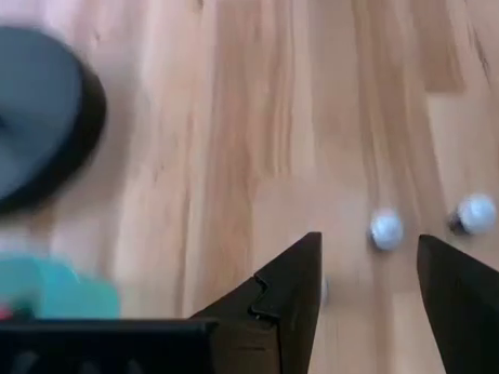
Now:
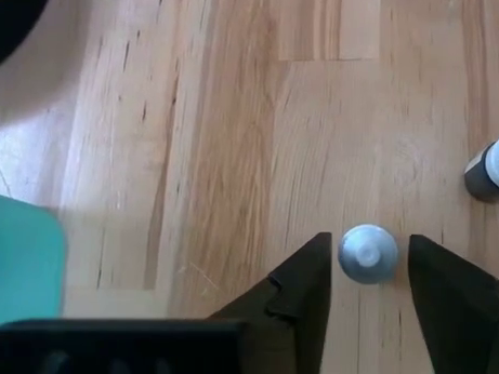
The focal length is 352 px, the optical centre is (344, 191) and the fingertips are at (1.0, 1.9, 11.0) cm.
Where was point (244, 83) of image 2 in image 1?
[232, 194]
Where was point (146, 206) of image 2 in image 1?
[172, 273]
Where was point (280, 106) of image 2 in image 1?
[256, 206]
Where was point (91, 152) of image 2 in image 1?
[133, 242]
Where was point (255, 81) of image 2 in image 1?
[239, 192]
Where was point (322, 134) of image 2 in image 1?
[283, 221]
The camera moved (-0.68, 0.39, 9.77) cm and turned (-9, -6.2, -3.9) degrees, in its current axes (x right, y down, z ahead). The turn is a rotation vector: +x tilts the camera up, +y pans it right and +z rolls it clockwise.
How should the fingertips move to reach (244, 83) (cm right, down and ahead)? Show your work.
In image 1: (232, 194)
Lens distortion: small
Corrected for the turn = (232, 194) rotated by (9, 6.2, 3.9) degrees = (274, 133)
Parallax in y = 133 - 83 = 50 px
Pixels from centre = 133 - 191 = -58 px
Depth = (focal length * move down - pixels from centre * move ahead) / parallax = (352 * 0.39 - (-58) * 9.77) / 50 = (137.28 - (-566.66)) / 50 = 703.94 / 50 = 14.1 cm
Right of the camera = (x - centre x) * depth / focal length = (244 - 344) * 14.1 / 352 = -4.0 cm
Down from the camera = (y - centre y) * depth / focal length = (83 - 191) * 14.1 / 352 = -4.3 cm
Offset = (right, down, depth) - fingertips = (-4.0, -4.3, 14.1) - (1.0, 1.9, 11.0) = (-5.0, -6.2, 3.1) cm
Would the fingertips close on that exact spot? no
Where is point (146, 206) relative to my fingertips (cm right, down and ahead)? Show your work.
In image 1: (172, 273)
Lens distortion: small
Corrected for the turn = (172, 273) rotated by (9, 6.2, 3.9) degrees = (217, 204)
Parallax in x = 217 - 146 = 71 px
Pixels from centre = 217 - 344 = -127 px
Depth = (focal length * move right - pixels from centre * move ahead) / parallax = (352 * (-0.68) - (-127) * 9.77) / 71 = (-239.36 - (-1240.79)) / 71 = 1001.43 / 71 = 14.1 cm
Right of the camera = (x - centre x) * depth / focal length = (146 - 344) * 14.1 / 352 = -7.9 cm
Down from the camera = (y - centre y) * depth / focal length = (206 - 191) * 14.1 / 352 = 0.6 cm
Offset = (right, down, depth) - fingertips = (-7.9, 0.6, 14.1) - (1.0, 1.9, 11.0) = (-8.9, -1.3, 3.1) cm
Would the fingertips close on that exact spot? no
